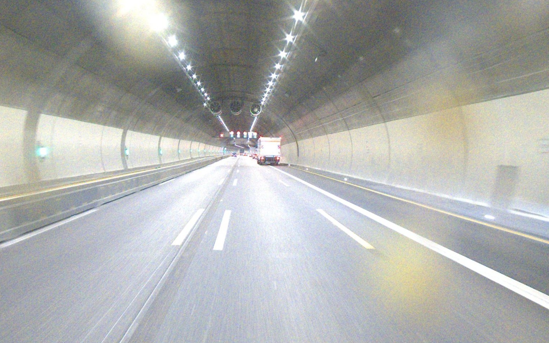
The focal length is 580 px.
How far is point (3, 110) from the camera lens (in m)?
22.0

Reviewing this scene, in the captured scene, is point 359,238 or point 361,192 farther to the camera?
point 361,192

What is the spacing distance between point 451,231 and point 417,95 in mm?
11635

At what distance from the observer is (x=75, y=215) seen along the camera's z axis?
44.2 ft

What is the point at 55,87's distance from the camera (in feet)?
85.4

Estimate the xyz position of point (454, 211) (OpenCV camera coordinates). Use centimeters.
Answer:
(487, 104, 1577)

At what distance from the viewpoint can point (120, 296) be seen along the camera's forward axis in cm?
620

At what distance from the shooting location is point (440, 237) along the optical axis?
10.9 m

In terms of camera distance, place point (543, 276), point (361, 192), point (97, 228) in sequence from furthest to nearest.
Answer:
1. point (361, 192)
2. point (97, 228)
3. point (543, 276)

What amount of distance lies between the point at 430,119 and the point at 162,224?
44.6ft

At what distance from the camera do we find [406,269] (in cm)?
782

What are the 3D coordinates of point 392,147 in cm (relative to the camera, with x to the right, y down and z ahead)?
(584, -115, 2876)

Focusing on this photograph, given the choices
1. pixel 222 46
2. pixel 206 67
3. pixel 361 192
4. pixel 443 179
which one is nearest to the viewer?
pixel 443 179

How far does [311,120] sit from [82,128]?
25.2 metres

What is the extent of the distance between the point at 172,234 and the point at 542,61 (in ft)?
30.3

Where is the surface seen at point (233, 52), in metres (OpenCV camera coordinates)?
(-2.83, -7.89, 39.86)

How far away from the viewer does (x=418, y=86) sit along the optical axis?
872 inches

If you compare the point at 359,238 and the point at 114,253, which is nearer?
the point at 114,253

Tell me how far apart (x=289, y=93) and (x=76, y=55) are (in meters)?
26.6

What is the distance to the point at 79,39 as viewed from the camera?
23.9m

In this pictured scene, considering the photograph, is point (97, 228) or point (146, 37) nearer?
point (97, 228)

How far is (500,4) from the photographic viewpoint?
1353 cm

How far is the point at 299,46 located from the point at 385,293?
2627 cm
